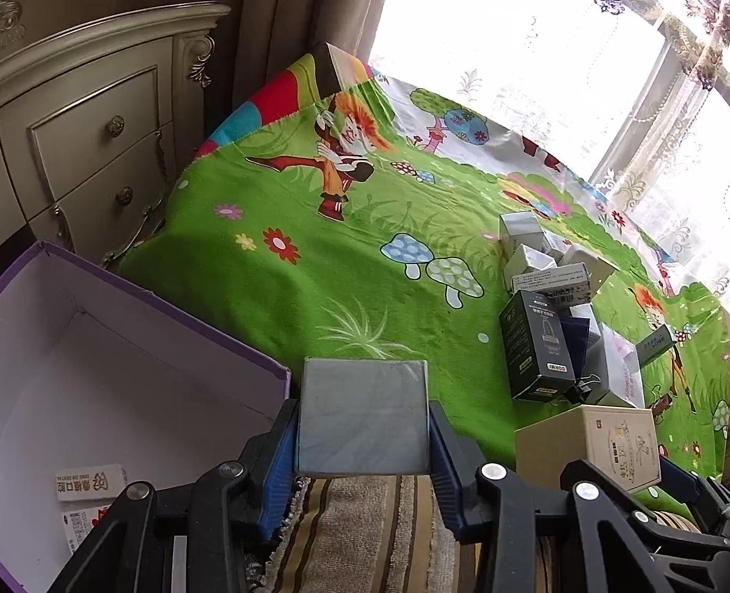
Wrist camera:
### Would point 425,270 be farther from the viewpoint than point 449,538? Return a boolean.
True

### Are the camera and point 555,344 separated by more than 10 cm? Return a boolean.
True

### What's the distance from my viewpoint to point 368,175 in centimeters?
Roughly 38.4 cm.

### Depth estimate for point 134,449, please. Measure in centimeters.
Roughly 21.4 cm.

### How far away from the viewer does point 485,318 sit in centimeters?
Roughly 27.1 cm.

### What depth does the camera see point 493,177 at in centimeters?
Roughly 51.4 cm.

